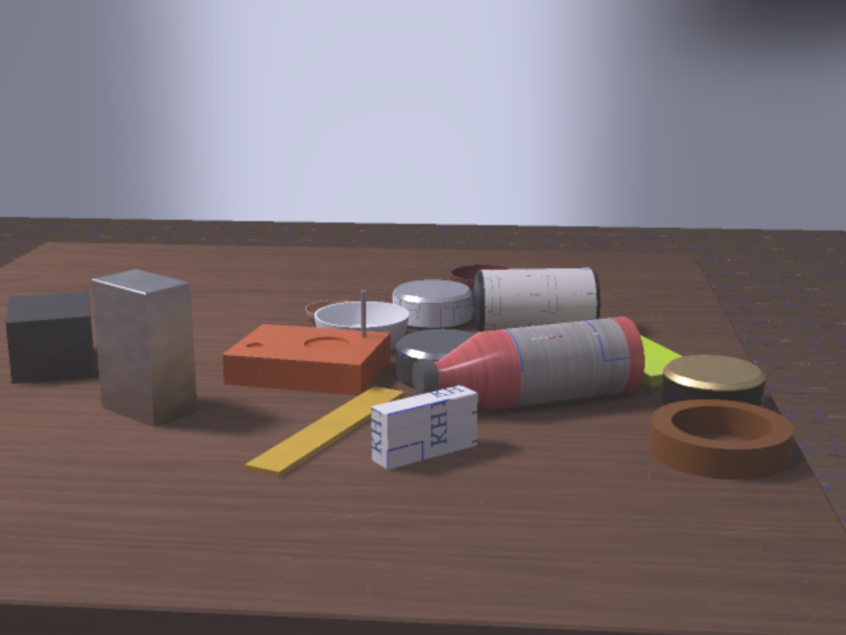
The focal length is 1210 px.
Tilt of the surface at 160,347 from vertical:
0°
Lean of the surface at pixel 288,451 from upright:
90°
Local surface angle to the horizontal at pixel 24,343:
90°
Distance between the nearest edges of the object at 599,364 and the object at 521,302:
0.12 m
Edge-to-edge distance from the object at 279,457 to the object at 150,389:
0.11 m
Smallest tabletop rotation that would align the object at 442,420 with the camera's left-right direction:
35°
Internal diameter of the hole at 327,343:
0.04 m
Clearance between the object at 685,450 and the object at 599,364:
0.07 m
